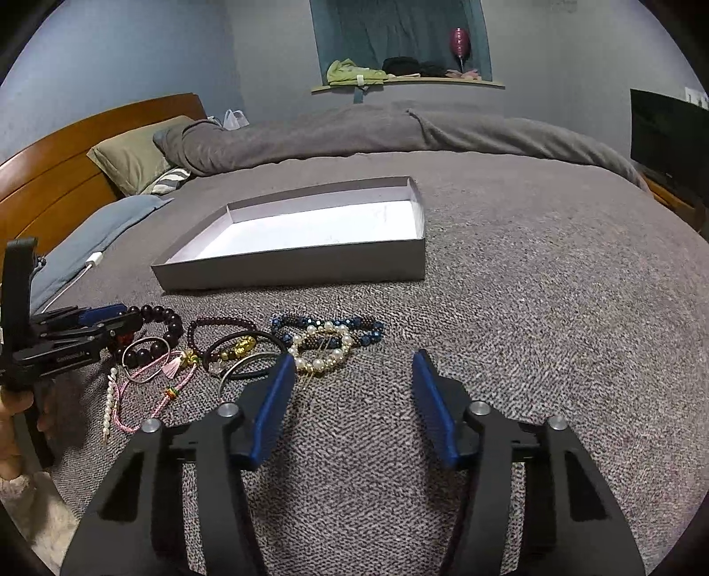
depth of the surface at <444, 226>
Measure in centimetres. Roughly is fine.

roughly 29 centimetres

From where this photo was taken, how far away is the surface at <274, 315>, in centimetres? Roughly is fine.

roughly 21 centimetres

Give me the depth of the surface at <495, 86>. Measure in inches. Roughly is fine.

roughly 61 inches

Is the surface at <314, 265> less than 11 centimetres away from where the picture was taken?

nope

